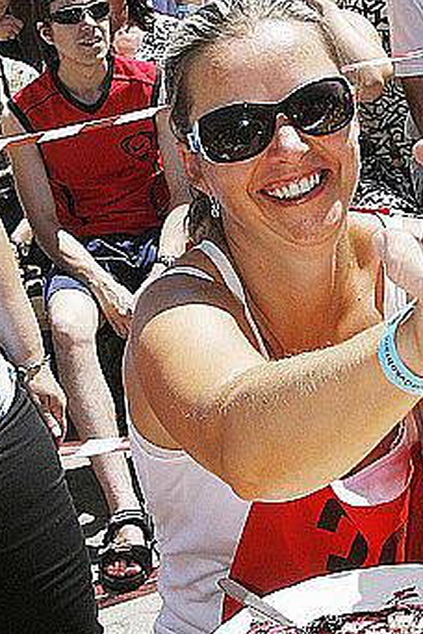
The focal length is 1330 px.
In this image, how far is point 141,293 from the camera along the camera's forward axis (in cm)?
229

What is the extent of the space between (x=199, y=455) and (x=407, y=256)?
17.0 inches

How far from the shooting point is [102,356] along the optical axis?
5051 millimetres

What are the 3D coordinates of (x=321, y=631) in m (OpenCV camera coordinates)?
(0.15, 0.42, 1.81)

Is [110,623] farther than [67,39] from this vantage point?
No

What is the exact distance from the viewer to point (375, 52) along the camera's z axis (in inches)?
210

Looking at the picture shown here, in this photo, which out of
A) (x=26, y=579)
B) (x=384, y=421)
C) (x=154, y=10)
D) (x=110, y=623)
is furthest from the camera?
(x=154, y=10)

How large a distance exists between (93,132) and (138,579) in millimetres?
1703

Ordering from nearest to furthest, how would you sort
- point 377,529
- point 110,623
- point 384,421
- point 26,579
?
1. point 384,421
2. point 377,529
3. point 26,579
4. point 110,623

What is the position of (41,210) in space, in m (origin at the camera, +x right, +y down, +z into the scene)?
(-0.64, -0.41, 5.10)

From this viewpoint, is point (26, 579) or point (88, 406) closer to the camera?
point (26, 579)

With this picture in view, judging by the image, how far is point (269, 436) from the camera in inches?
68.4

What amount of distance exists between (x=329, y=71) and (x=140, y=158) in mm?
2939

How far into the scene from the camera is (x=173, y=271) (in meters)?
2.27

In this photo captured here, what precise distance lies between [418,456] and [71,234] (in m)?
3.10

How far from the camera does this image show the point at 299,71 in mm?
2180

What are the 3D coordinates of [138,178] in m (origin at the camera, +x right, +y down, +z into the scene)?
(-0.28, -0.53, 5.11)

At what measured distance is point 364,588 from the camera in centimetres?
193

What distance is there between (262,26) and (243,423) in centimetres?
76

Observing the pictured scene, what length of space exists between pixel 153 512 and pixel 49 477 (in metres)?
0.53

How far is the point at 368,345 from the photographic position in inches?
66.9

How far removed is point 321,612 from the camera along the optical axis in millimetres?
1890

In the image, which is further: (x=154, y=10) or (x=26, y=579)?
(x=154, y=10)
